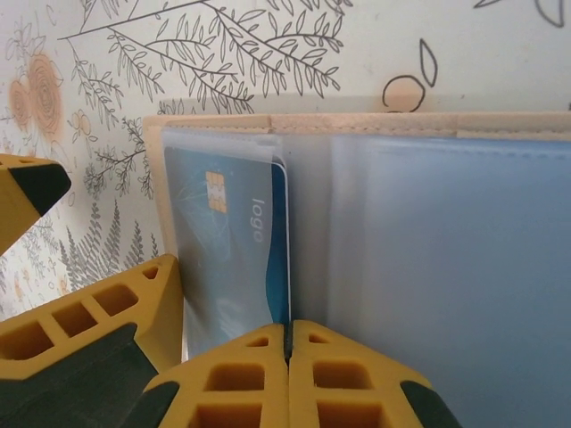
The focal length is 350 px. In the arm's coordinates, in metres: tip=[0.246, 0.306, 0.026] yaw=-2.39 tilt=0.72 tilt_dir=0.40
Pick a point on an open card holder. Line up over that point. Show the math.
Open card holder: pixel (428, 267)
Spot straight below the gripper: (308, 327)
Gap right in the image: about 0.030 m
Gap up in the image: about 0.025 m
Image right, in the arm's axes = (cos(yaw), sin(yaw)) = (cos(-2.39), sin(-2.39)) = (-0.731, -0.683)
Image up, in the arm's axes = (-sin(yaw), cos(yaw)) = (0.683, -0.731)
Move = gap right * image right + gap up * image up = 0.030 * (-0.731, -0.683) + 0.025 * (0.683, -0.731) = (-0.005, -0.039) m
Target = tip + move = (0.246, 0.306) + (-0.005, -0.039) = (0.241, 0.267) m
Length of the move = sqrt((-0.005)^2 + (-0.039)^2) = 0.039 m
Lined up before moving (within 0.02 m)? 0.039 >= 0.02, so no
